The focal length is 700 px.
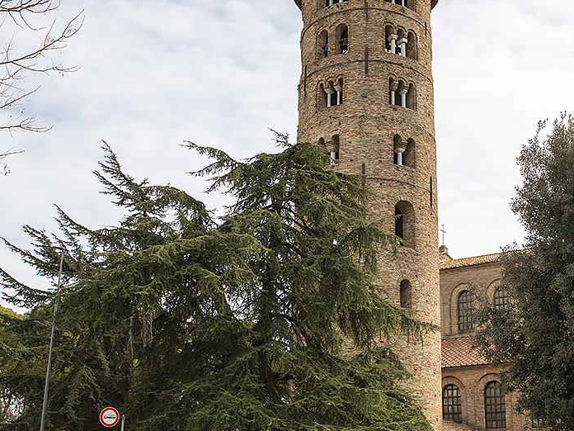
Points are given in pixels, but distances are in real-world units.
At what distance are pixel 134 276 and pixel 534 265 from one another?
11982mm

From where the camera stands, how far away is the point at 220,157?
23964 millimetres

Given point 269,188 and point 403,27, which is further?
point 403,27

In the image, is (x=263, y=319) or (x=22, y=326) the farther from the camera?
(x=22, y=326)

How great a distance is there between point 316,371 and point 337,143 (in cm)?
1183

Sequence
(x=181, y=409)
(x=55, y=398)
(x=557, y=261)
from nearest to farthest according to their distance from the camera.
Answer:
(x=557, y=261) < (x=181, y=409) < (x=55, y=398)

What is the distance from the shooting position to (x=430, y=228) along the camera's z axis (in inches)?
1134

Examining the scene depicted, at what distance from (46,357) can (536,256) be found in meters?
22.3

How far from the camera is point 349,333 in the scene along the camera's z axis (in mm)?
23301

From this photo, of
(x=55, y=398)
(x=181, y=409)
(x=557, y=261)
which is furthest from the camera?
(x=55, y=398)

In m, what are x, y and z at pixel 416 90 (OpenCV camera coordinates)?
(5.65, -5.47, 30.38)

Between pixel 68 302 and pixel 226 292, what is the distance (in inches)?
180

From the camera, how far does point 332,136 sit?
96.4ft

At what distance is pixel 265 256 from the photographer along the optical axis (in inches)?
872

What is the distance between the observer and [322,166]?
23668 mm

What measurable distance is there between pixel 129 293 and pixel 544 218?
39.1 ft

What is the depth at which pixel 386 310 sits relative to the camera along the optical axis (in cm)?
2224

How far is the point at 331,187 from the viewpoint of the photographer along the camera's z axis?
23.6m

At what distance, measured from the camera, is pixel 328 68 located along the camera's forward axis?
3061 centimetres

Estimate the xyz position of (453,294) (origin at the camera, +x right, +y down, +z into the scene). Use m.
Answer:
(9.45, 4.48, 39.17)

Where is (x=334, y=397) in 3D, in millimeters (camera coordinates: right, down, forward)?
(1341, 5089, 19618)

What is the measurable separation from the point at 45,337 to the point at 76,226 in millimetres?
5012

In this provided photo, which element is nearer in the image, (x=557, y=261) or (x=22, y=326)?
(x=557, y=261)
